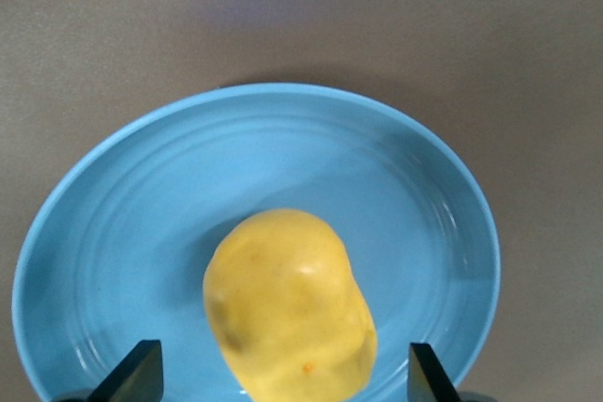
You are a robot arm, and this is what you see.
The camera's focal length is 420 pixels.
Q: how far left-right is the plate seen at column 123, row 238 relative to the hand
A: 0.068 m left, approximately.
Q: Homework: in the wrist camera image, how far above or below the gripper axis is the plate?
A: 0.043 m up in the wrist view.
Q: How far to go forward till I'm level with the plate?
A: Roughly 0.011 m ahead of the tips.
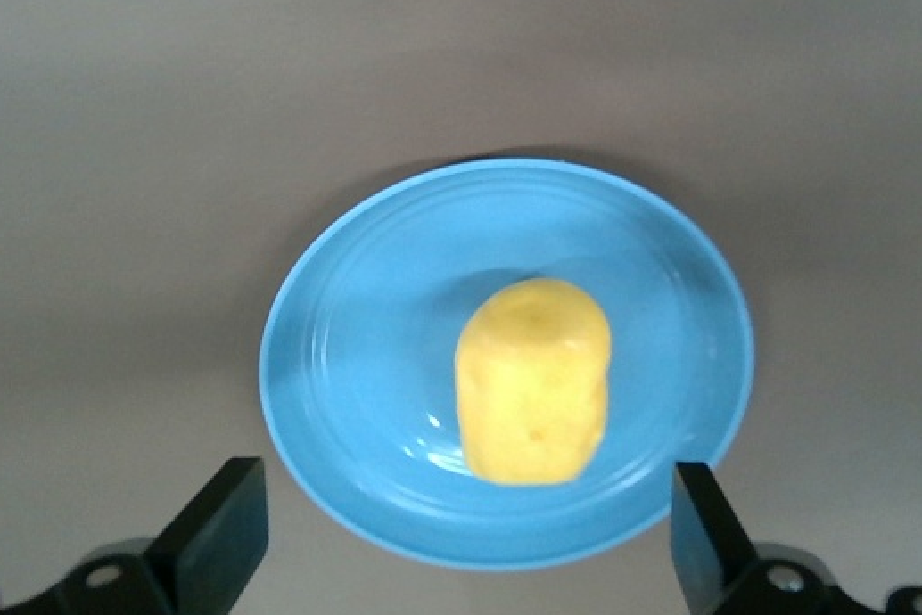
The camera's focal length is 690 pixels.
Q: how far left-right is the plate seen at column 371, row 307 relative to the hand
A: 0.049 m left, approximately.
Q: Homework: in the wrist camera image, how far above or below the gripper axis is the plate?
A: 0.012 m up in the wrist view.
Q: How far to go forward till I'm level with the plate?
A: Roughly 0.122 m ahead of the tips.
